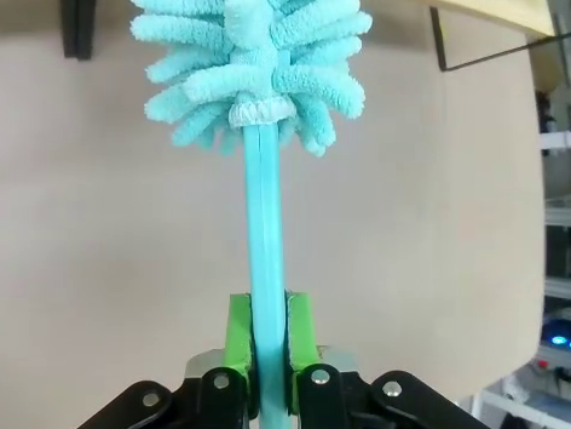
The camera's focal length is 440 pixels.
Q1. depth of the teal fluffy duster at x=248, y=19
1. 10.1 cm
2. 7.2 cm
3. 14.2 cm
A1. 1

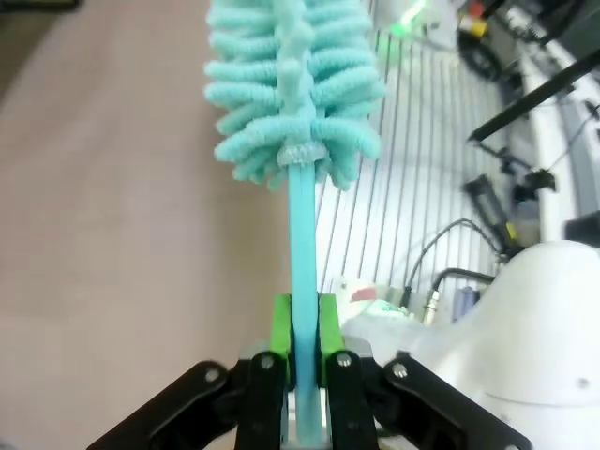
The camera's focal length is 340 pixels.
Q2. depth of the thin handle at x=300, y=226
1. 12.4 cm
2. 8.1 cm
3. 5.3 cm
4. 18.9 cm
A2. 1

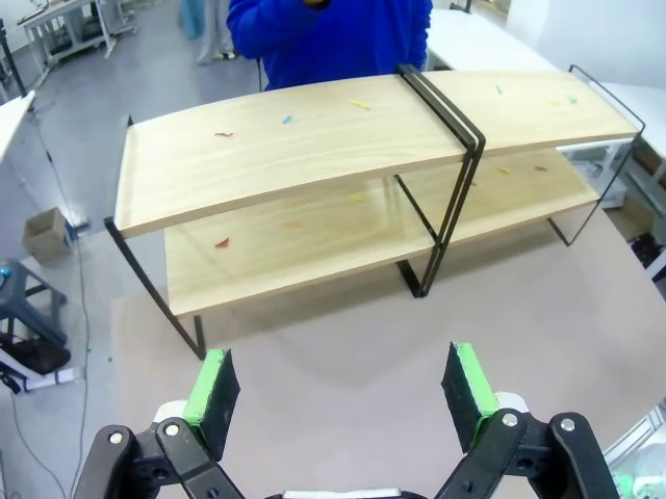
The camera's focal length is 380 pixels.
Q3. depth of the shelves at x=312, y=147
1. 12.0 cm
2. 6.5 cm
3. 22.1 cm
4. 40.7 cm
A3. 4

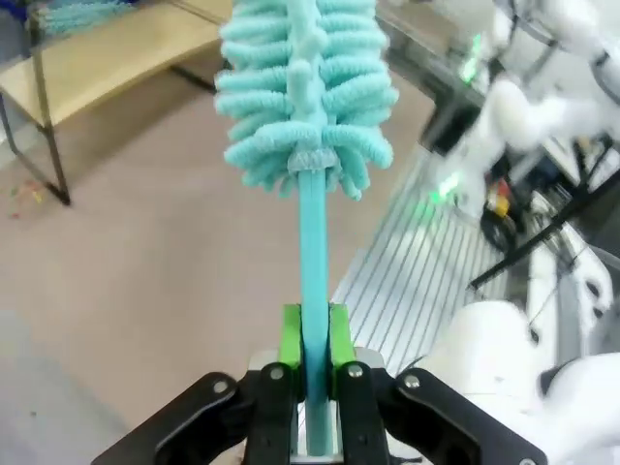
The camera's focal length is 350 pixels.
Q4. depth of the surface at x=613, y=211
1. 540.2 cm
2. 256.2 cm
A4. 2

